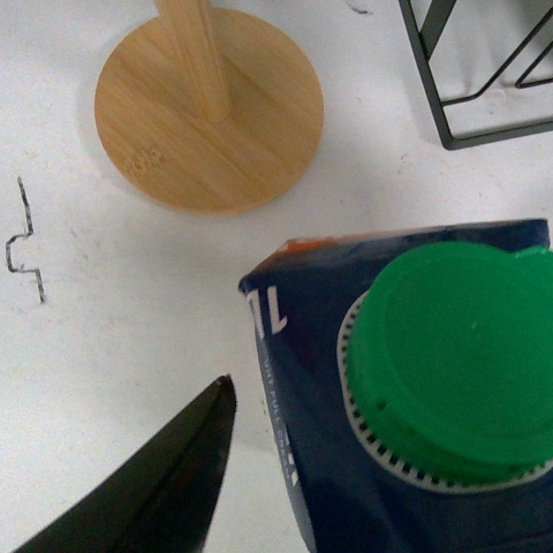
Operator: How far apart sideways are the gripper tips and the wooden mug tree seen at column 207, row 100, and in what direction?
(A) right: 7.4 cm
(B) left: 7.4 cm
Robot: (B) left: 7.4 cm
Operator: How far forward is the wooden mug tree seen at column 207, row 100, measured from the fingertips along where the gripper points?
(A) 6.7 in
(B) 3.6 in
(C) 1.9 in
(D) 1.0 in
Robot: (A) 6.7 in
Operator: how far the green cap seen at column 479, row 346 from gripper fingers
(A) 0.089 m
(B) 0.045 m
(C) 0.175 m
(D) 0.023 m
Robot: (B) 0.045 m
